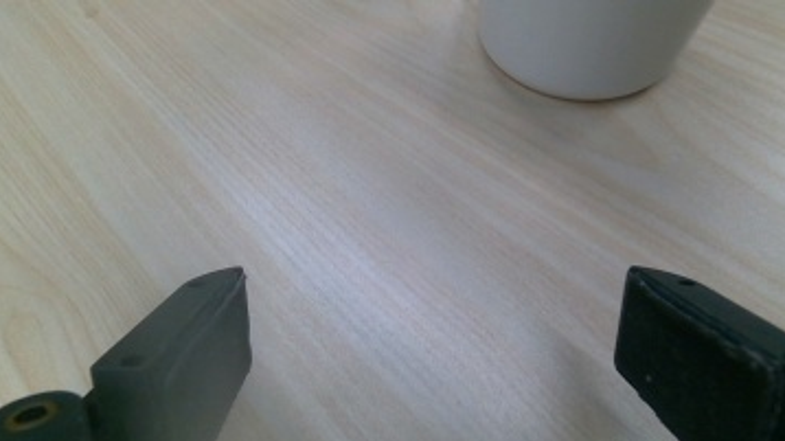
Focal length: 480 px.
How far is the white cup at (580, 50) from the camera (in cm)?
14.2
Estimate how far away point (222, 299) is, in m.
0.08
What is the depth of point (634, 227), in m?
0.14
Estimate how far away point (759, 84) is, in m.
0.16
